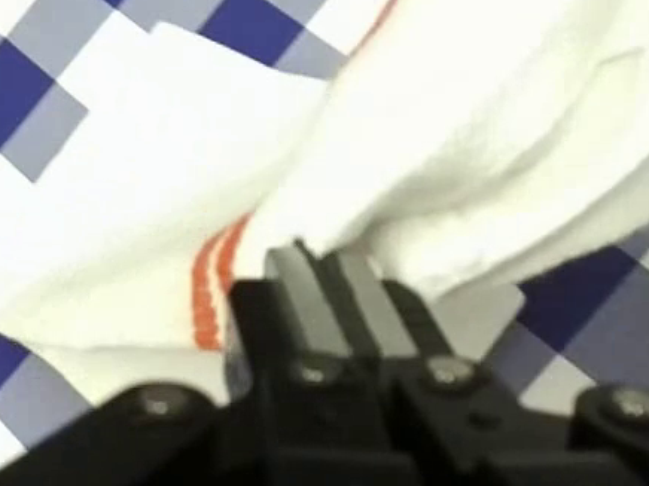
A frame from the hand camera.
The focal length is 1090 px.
Say the depth of the spot at pixel (347,464). I need it in meters.
0.107 meters.
I need to know: is the spot at pixel (355,237) over 0.09 meters from the camera?
Yes.
Where along the depth axis is the spot at pixel (314,263), counting from the camera, in meters?
0.166 meters.
How far does the camera sit from the spot at pixel (582,344), in meters?
0.434 meters.
Distance of the spot at pixel (630,149) from the lens, in meters?
0.163 meters.
Checking: how far is the spot at pixel (582,344) from the spot at pixel (355,237), in meters?
0.281 meters.
What's the 3D distance the spot at pixel (581,235) to the spot at pixel (347,464), in meters?
0.077 meters.
